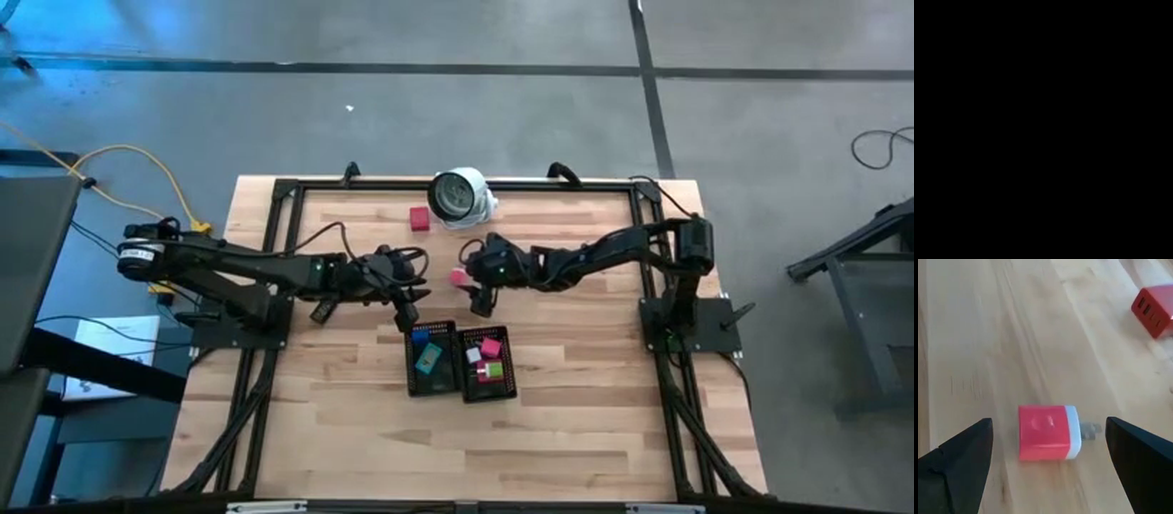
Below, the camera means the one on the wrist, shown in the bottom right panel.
The up/down offset of the pink plug located at (1047,432) from the tool axis, in the tool frame, is 1.1cm down.
The remaining forward travel before the fingers are even with the red charger block located at (1171,309) is 11.6cm.
For the arm to point straight at the red charger block located at (1171,309), its up/down shift in the gripper's own frame is 4.9cm up.
Counting only the direction the gripper points, the pink plug located at (1047,432) is ahead of the jaw tips by 1.0cm.
